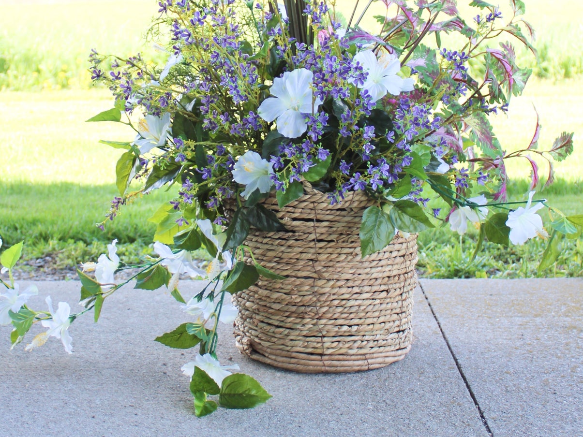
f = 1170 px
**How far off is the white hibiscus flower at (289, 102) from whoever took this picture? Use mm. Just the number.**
1655

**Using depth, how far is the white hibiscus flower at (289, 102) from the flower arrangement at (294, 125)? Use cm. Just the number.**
3.4

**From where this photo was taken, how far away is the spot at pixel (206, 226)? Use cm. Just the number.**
176.1

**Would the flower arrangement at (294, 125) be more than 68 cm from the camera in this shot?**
yes

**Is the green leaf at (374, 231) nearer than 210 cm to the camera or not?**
yes

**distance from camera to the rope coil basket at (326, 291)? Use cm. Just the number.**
176.4

